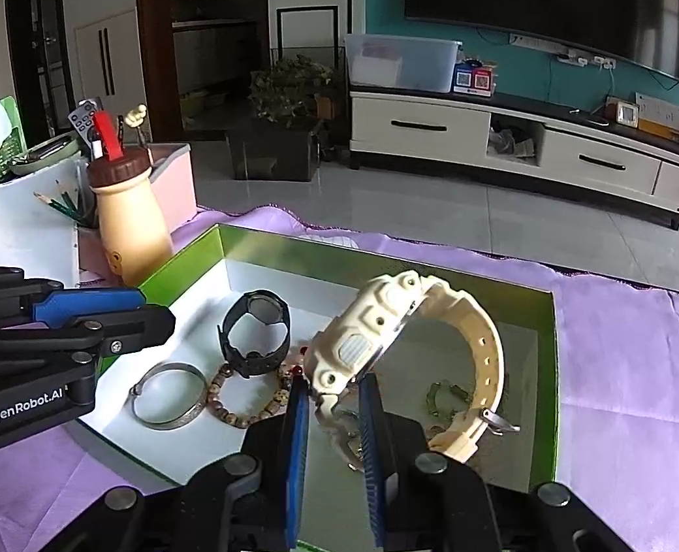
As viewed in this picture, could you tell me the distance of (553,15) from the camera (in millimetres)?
1345

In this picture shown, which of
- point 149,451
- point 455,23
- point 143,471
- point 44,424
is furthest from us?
point 455,23

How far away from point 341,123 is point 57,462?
1820mm

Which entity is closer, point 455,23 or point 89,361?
point 89,361

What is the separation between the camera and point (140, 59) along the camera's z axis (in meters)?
2.063

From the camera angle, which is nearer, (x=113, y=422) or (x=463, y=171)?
(x=113, y=422)

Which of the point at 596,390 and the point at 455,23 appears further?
the point at 455,23

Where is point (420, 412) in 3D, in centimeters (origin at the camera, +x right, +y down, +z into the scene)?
(5.5, 9.2, 25.8)

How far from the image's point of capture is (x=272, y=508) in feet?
0.214

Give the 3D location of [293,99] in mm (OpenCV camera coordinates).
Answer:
(-216, -834, 1765)

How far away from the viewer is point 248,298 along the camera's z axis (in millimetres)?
319

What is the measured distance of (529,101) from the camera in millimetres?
1573

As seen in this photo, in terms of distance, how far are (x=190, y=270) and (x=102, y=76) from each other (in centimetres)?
279.2

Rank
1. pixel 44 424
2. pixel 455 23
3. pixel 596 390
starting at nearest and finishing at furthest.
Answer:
1. pixel 44 424
2. pixel 596 390
3. pixel 455 23

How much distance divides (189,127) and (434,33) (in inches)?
71.29

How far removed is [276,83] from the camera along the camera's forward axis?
5.658 feet

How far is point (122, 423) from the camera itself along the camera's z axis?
0.244 m

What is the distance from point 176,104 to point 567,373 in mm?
2821

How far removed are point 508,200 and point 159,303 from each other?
1.602 m

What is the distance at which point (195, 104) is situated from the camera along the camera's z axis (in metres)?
2.768

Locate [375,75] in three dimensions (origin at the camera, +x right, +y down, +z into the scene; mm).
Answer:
(155, -855, 1560)

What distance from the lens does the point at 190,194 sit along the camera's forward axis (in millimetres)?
488

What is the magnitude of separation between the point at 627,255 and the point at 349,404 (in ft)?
5.275
